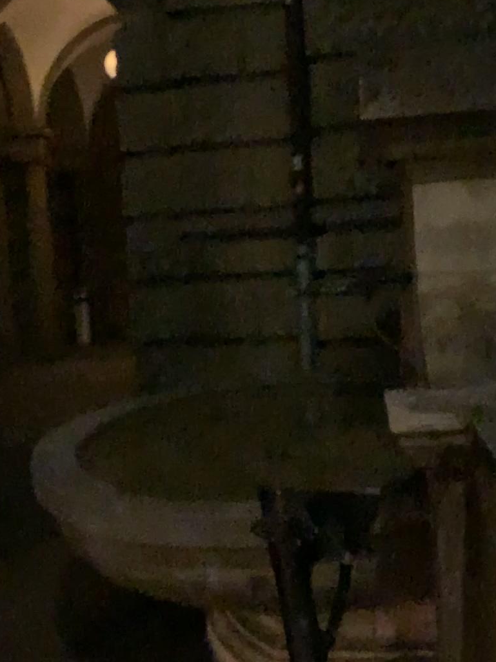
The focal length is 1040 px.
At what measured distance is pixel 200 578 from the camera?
109 inches

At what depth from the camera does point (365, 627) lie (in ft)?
10.8

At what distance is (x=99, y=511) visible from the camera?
3071mm

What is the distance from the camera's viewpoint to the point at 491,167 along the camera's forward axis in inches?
126

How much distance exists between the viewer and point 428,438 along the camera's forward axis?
254 cm

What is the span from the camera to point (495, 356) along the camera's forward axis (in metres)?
3.13

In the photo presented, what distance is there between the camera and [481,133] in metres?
3.18

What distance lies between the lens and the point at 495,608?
247cm
